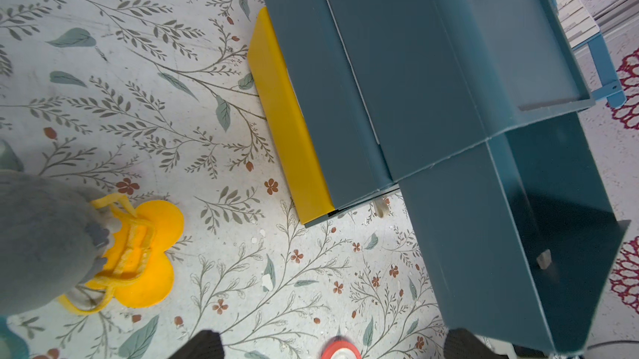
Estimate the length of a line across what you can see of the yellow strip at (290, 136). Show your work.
Actual size ≈ 19.4 cm
Edges: (254, 29), (318, 217)
Size in the image = sqrt((318 - 254)^2 + (217 - 29)^2) = 199 px
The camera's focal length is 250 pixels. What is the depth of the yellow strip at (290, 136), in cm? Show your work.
Depth = focal length * actual size / size in the image = 250 * 19.4 / 199 = 24.4 cm
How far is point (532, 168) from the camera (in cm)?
25.5
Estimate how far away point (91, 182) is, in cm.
20.2
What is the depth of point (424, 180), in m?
0.147
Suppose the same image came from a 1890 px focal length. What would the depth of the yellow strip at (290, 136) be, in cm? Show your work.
Depth = focal length * actual size / size in the image = 1890 * 19.4 / 199 = 184.3 cm
